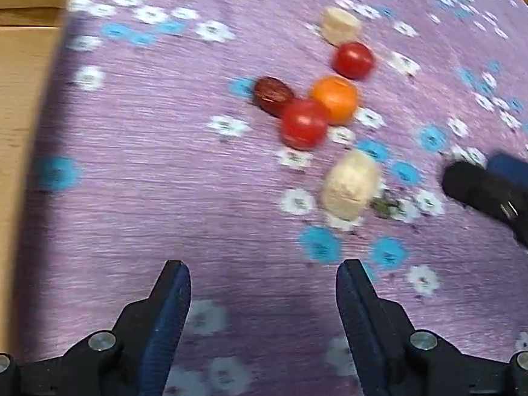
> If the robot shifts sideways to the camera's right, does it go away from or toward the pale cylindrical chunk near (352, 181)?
Toward
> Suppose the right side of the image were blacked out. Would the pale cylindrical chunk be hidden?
Yes
